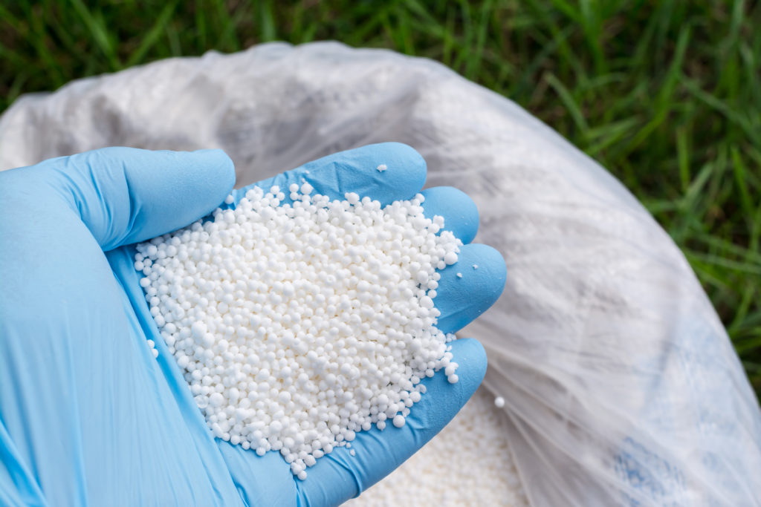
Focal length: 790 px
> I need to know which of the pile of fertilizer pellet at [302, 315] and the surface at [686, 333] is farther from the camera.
surface at [686, 333]
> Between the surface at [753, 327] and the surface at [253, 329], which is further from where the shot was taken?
surface at [753, 327]
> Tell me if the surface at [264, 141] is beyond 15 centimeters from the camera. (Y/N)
Y
